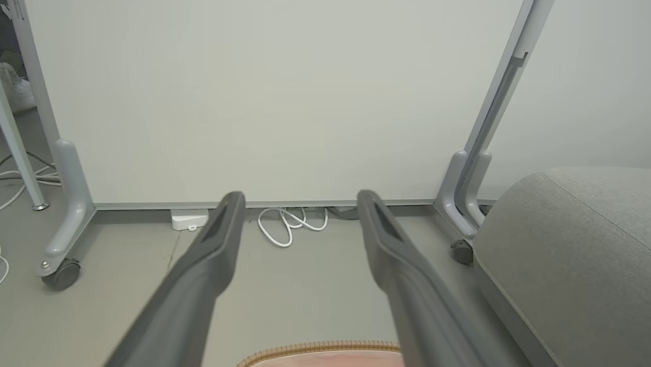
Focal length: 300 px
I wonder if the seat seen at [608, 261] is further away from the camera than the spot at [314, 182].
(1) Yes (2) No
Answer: (2)
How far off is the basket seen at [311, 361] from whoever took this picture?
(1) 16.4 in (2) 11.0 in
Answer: (1)
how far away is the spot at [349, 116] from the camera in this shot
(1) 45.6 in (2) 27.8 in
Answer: (2)
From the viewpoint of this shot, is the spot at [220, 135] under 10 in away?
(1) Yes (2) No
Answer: (2)
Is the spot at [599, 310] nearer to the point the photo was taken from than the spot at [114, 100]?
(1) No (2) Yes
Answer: (2)
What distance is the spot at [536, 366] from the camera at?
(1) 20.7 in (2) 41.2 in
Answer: (1)
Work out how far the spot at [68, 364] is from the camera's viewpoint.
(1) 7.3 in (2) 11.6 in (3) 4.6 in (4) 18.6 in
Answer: (4)
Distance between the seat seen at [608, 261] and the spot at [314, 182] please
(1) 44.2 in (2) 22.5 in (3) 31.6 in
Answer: (2)
